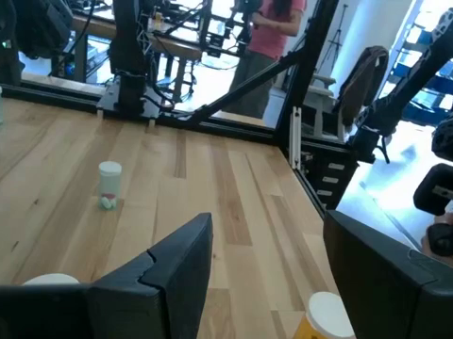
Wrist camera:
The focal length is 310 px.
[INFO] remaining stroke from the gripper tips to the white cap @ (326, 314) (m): 0.109
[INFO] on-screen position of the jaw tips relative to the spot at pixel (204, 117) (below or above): below
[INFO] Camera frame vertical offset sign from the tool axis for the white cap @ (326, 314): down
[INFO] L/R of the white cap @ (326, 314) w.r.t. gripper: right
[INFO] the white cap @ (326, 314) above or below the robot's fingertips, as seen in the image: below
